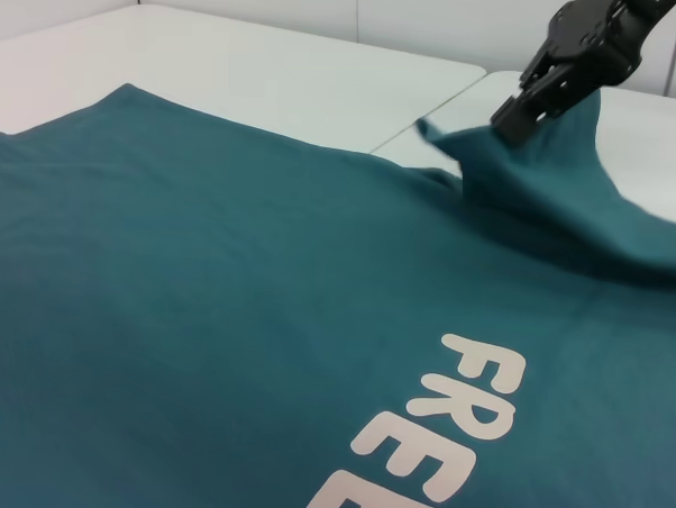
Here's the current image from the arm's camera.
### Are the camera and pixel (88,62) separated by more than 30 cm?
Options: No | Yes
Yes

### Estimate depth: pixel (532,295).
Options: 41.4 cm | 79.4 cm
41.4 cm

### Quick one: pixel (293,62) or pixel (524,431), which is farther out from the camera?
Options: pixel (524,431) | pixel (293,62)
pixel (293,62)

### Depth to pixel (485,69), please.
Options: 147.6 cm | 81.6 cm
81.6 cm

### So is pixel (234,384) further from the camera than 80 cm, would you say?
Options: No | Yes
No

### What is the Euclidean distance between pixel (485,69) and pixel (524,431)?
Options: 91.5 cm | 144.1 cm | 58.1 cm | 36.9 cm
58.1 cm

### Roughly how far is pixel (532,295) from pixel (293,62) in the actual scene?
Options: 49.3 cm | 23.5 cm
49.3 cm

